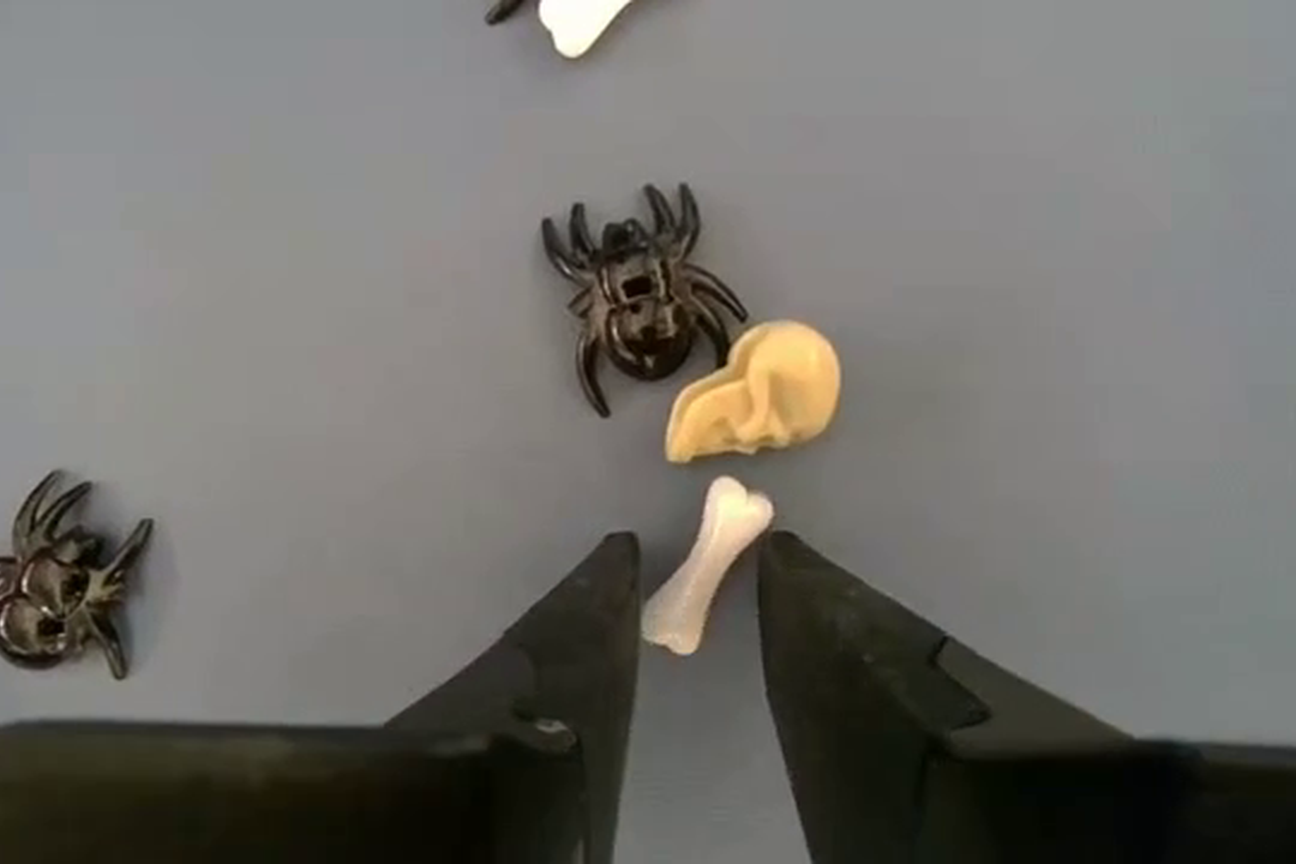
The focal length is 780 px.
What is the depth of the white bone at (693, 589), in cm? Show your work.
Actual span ≈ 2.5 cm
Edge pixels: (662, 647), (748, 489)
Span in pixels = √((748 − 662)² + (647 − 489)²) = 180 px
Depth = focal length × actual span / span in pixels = 780 × 2.5 / 180 = 10.8 cm
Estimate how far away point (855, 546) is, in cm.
10.8
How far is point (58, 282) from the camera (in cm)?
11.5
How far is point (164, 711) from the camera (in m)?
0.114
